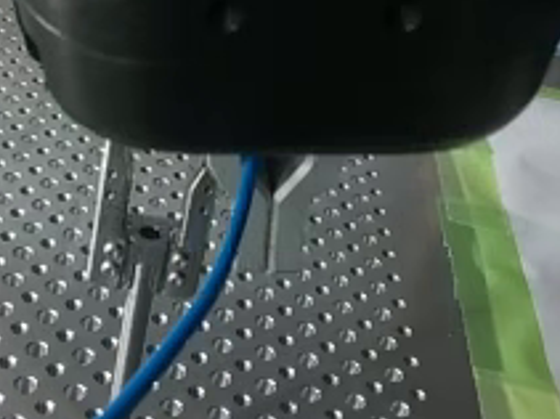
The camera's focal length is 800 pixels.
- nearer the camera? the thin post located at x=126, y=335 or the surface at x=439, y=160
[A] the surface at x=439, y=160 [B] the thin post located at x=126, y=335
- [B]
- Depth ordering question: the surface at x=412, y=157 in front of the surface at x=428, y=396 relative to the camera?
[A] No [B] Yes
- [A]
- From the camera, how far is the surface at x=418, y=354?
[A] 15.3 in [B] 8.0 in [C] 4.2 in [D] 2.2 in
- [A]
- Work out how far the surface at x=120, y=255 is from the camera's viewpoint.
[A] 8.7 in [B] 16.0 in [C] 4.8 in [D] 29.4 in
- [A]
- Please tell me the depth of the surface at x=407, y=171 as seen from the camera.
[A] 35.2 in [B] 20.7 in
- [B]
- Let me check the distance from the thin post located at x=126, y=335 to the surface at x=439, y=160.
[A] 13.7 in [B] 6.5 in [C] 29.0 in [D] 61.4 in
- [A]
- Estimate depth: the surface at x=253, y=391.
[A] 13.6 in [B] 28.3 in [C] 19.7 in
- [A]
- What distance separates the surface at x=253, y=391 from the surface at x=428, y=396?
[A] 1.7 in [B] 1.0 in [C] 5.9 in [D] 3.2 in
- [D]
